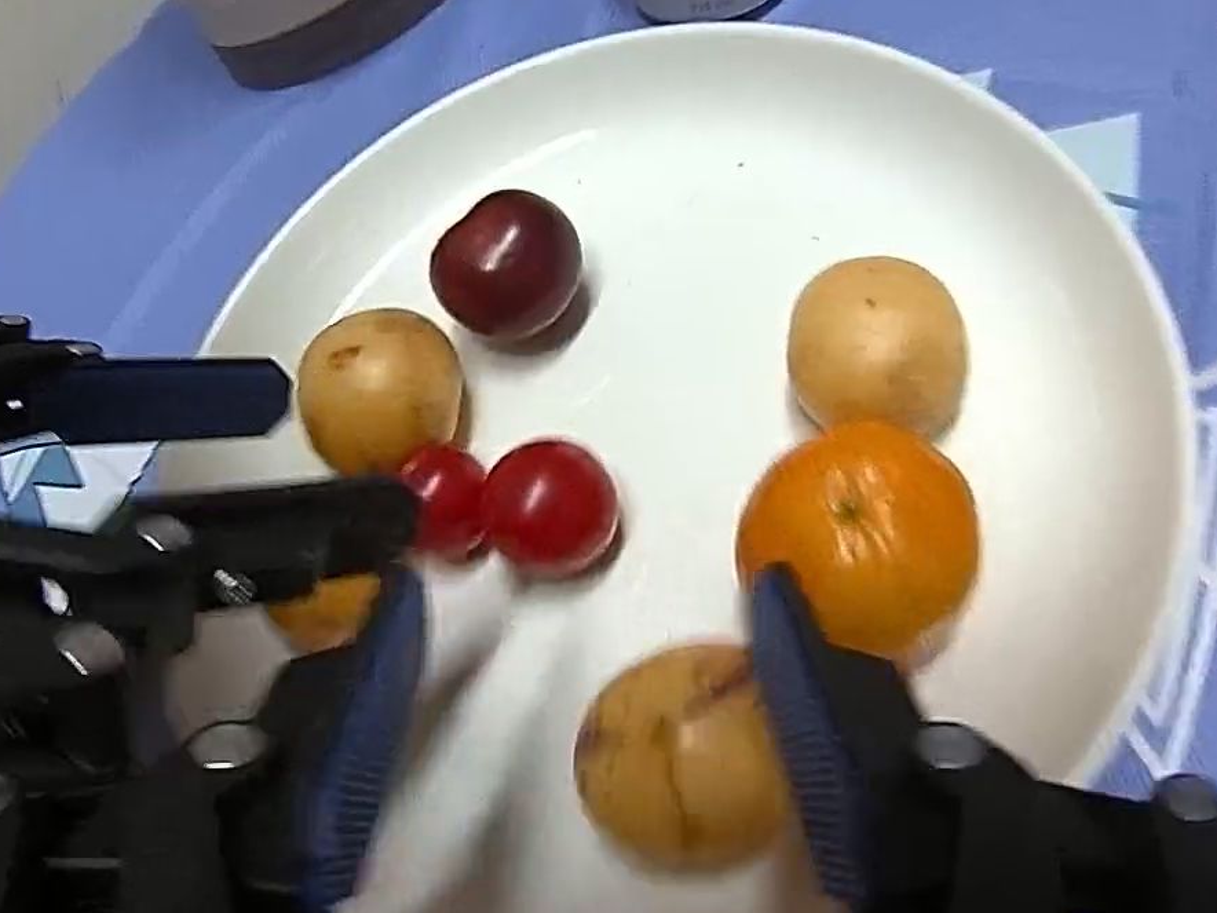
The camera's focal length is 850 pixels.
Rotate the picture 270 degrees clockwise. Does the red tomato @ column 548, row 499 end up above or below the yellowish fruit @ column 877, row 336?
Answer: below
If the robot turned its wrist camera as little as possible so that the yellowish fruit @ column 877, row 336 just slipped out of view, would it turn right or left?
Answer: left
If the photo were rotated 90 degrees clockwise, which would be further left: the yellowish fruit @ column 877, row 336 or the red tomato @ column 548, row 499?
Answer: the red tomato
